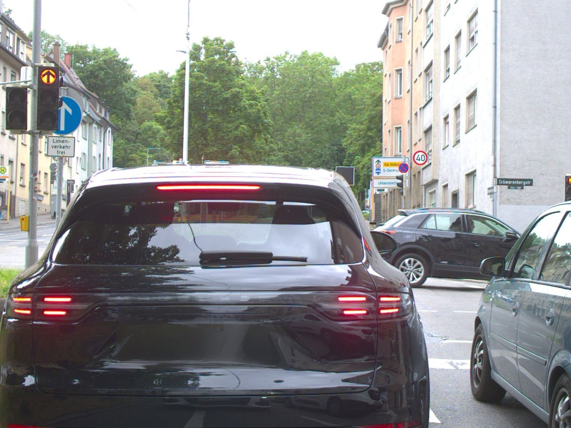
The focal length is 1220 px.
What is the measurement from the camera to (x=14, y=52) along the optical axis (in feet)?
259

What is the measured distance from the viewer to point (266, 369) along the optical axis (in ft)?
16.0

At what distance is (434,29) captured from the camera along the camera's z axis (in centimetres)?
5420

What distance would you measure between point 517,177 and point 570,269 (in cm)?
2960

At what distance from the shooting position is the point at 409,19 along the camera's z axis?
214ft

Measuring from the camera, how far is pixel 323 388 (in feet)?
16.3

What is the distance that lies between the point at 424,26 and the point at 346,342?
5670cm

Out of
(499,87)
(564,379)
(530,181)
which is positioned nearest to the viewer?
(564,379)

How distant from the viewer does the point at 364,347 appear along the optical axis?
496 cm

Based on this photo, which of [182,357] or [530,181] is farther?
[530,181]

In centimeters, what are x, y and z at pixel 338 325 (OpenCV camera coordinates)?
(21, 44, 490)

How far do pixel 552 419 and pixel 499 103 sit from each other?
104 ft

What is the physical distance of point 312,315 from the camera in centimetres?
486

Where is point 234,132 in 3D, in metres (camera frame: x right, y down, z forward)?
(-2.55, -4.04, 61.22)

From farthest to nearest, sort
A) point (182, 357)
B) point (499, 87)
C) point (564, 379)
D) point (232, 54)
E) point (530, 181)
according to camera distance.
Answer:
point (232, 54)
point (499, 87)
point (530, 181)
point (564, 379)
point (182, 357)

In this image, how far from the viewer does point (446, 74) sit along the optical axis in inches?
1982

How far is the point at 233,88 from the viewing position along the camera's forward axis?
61329 millimetres

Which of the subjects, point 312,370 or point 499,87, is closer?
point 312,370

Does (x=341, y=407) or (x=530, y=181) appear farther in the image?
(x=530, y=181)

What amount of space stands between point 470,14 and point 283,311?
41288 mm

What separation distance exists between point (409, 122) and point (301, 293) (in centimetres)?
6031

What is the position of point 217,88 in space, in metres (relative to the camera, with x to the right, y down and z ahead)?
(-3.37, -6.23, 60.92)

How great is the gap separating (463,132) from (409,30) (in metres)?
19.9
